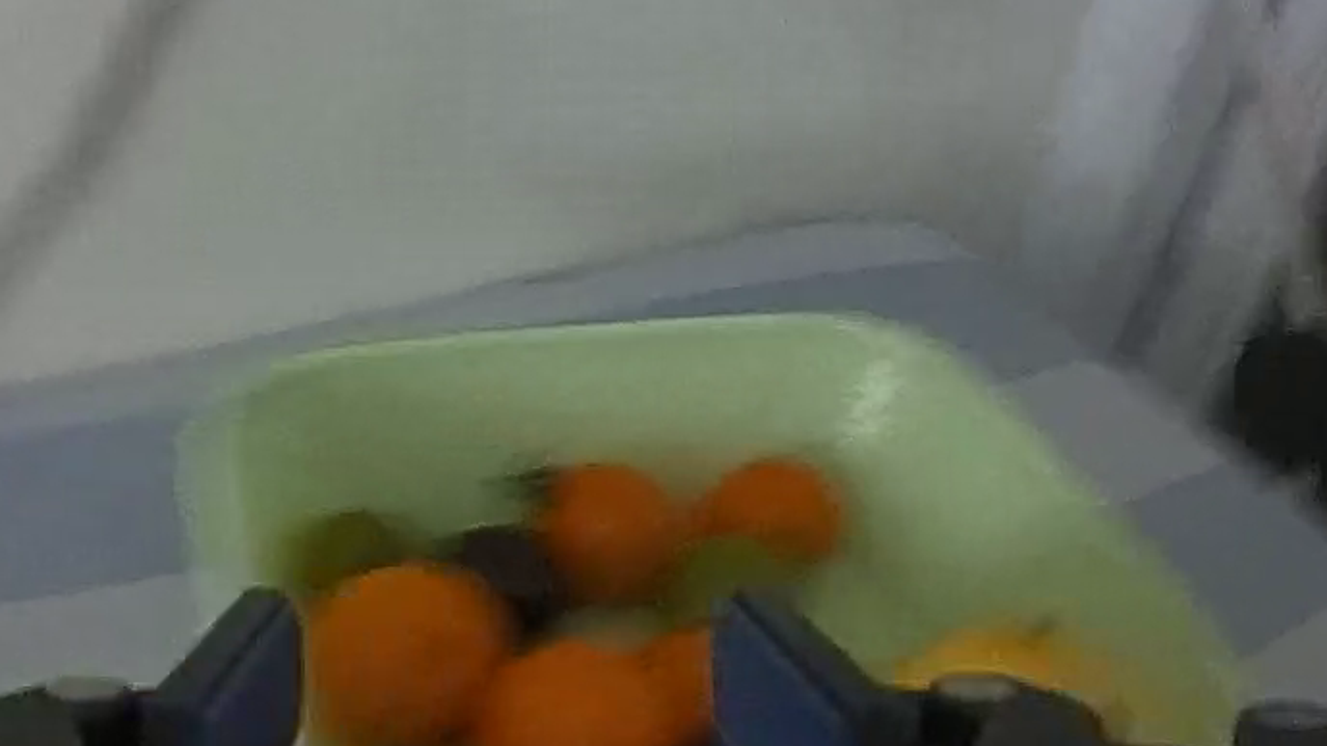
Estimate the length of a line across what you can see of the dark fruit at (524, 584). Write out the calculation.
Physical span: about 2.4 cm
Edges: (474, 529), (556, 618)
Span in the image = sqrt((556 - 474)^2 + (618 - 529)^2) = 121 px
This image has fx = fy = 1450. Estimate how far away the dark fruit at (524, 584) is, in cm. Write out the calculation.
Distance from the camera = focal length * physical span / span in the image = 1450 * 2.4 / 121 = 28.8 cm
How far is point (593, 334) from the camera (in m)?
0.306
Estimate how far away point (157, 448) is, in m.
0.340
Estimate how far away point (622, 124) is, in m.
0.412
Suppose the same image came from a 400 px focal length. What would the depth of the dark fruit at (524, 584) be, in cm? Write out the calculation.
Distance from the camera = focal length * physical span / span in the image = 400 * 2.4 / 121 = 7.9 cm
